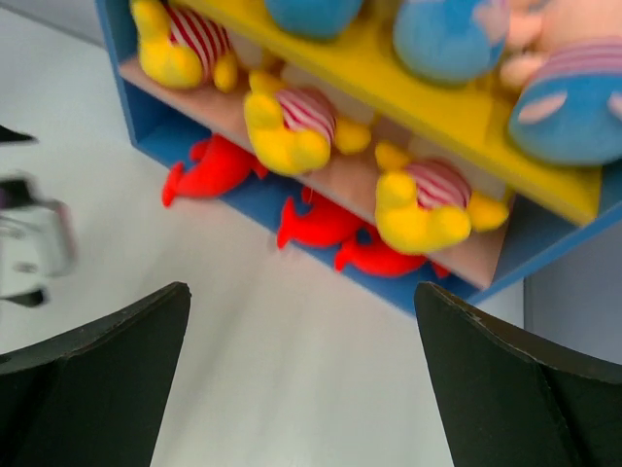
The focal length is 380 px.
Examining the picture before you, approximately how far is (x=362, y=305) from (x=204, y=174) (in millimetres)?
273

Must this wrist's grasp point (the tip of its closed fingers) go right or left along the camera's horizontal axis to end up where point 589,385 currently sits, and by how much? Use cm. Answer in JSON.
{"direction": "right", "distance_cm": 4.7}

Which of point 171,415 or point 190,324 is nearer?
point 171,415

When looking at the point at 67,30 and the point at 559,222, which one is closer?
the point at 559,222

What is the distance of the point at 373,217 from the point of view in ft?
1.343

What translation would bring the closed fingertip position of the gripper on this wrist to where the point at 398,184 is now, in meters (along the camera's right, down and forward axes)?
(0.083, -0.067, 0.194)

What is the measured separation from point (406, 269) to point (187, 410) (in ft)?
1.002

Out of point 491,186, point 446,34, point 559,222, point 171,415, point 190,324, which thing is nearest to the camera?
point 446,34

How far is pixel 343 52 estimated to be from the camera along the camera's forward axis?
0.321 meters

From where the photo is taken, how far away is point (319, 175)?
423mm

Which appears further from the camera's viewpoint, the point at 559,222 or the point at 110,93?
the point at 110,93

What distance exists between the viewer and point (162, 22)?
0.383 m

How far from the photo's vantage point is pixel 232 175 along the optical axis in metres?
0.507

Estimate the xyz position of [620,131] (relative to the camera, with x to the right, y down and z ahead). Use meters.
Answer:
(0.207, -0.070, 0.252)

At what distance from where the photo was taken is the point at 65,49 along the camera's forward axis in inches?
24.63

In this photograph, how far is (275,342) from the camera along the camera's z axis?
1.518 ft

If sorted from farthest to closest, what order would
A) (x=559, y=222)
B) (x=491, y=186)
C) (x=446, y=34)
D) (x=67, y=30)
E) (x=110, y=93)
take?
(x=67, y=30) > (x=110, y=93) > (x=491, y=186) > (x=559, y=222) > (x=446, y=34)

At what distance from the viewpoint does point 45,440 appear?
0.222ft

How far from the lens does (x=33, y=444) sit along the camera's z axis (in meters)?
0.065

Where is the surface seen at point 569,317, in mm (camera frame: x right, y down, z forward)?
(347, 109, 507)

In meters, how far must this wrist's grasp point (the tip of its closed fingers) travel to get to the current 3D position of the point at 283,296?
0.352

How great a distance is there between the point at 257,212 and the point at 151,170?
0.166 metres

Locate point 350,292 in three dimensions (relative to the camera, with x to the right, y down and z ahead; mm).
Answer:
(54, 76, 519)

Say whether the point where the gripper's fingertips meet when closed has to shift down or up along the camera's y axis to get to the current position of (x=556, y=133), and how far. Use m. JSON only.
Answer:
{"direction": "up", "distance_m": 0.093}

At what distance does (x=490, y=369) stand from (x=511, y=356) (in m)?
0.010

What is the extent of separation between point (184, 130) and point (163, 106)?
4.4cm
